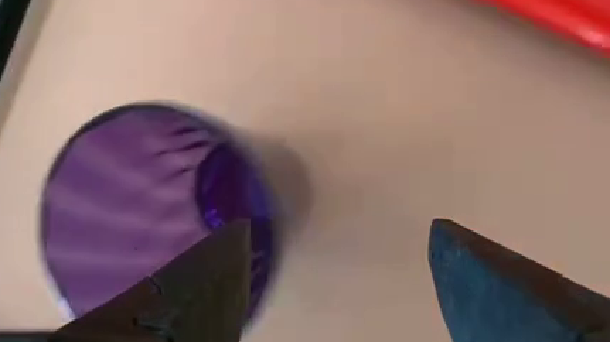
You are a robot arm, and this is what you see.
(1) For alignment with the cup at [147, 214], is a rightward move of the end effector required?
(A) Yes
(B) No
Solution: B
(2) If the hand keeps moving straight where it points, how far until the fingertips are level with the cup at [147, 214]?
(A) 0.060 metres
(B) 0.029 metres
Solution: A
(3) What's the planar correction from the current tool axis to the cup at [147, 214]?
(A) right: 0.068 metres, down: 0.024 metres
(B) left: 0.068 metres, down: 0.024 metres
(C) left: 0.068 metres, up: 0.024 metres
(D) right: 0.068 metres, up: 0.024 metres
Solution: B
